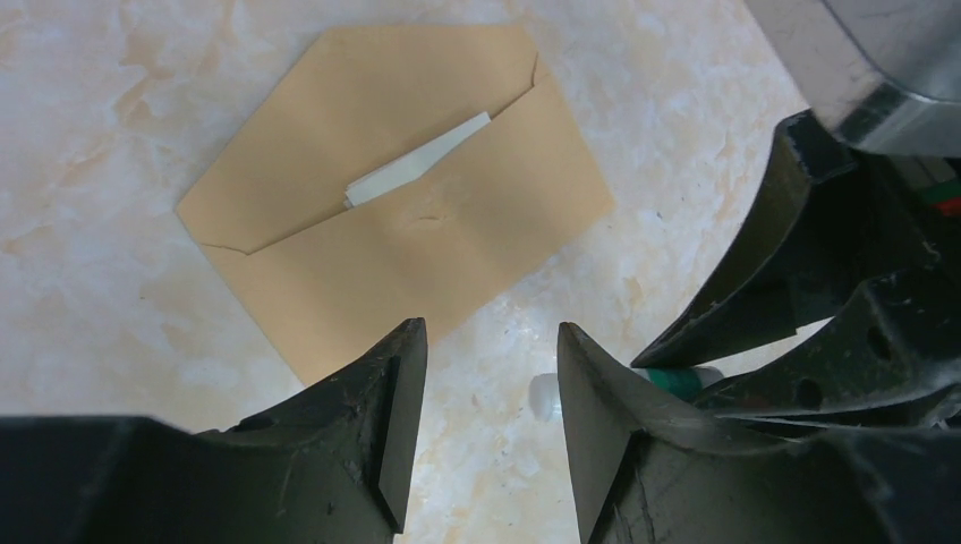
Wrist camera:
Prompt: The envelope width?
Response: Width-wise, the envelope comes in at 0.220 metres.

